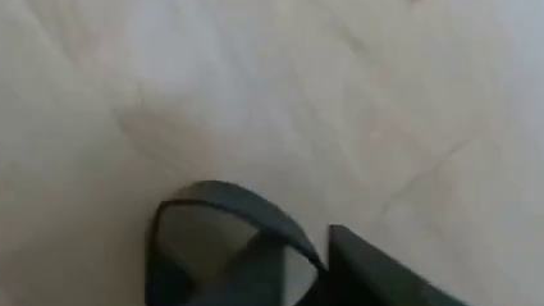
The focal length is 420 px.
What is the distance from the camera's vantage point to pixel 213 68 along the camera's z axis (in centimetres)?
11.4

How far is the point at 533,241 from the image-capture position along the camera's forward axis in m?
0.146

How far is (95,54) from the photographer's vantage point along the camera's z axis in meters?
0.106

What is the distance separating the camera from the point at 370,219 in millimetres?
128

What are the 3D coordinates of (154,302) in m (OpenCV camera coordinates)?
(-0.031, 0.040, 0.108)

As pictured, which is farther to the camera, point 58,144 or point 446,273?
point 446,273

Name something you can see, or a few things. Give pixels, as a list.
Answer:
- black rubber band [193, 223]

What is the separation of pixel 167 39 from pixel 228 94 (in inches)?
0.85

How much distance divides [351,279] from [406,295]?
0.015 meters

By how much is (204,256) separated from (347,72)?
0.222 feet

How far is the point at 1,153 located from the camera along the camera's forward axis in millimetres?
100

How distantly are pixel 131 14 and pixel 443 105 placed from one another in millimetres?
98

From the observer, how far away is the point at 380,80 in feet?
0.421

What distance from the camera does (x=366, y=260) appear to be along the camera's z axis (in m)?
0.081

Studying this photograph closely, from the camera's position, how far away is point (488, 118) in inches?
5.50

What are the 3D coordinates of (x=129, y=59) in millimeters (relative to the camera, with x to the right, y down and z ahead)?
(-37, -24, 108)

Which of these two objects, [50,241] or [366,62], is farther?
[366,62]
